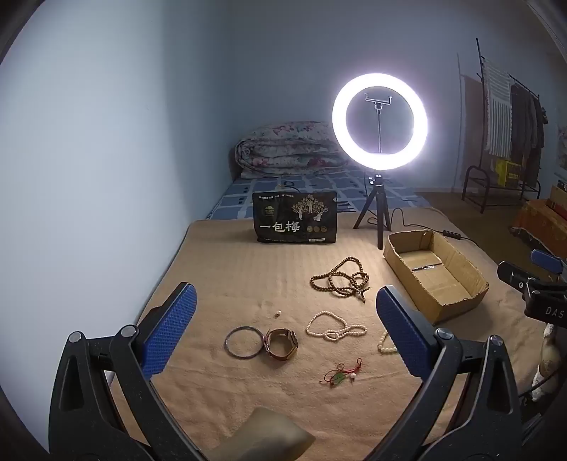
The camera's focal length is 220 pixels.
The spot at pixel (359, 183) appears at a camera distance of 116.1 cm.
The distance separating the folded quilt at (287, 149) and the tripod at (380, 198) is roughly 82.2 cm.
The vector from the spot at pixel (359, 183) to the brown watch at (281, 343) has a length of 102.3 cm.
